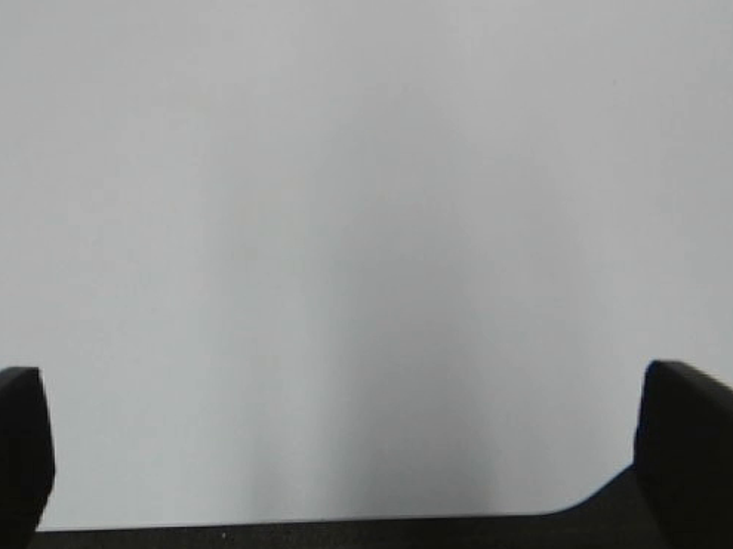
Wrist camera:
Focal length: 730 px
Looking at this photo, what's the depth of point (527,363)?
31.7 centimetres

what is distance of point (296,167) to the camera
33.9 centimetres

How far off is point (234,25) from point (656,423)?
30.3 centimetres

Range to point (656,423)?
11.8 centimetres

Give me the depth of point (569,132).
34.6 centimetres

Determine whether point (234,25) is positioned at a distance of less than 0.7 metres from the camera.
yep

